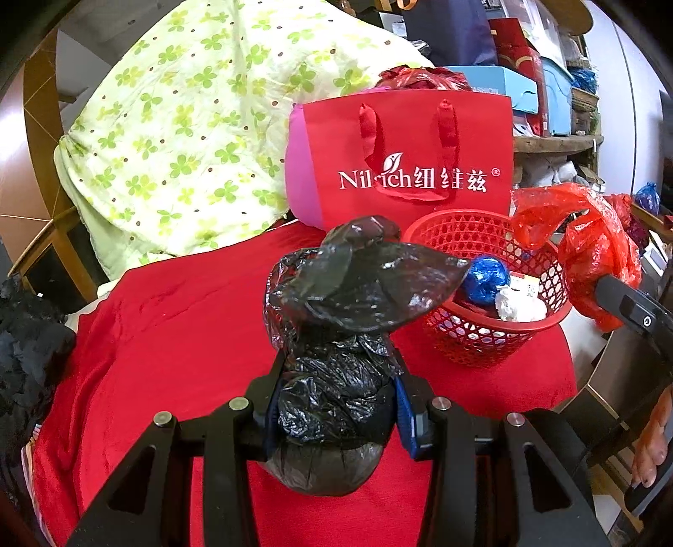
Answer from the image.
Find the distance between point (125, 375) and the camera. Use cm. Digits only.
41.4
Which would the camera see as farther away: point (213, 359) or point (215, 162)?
point (215, 162)
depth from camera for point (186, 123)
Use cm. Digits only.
73.5
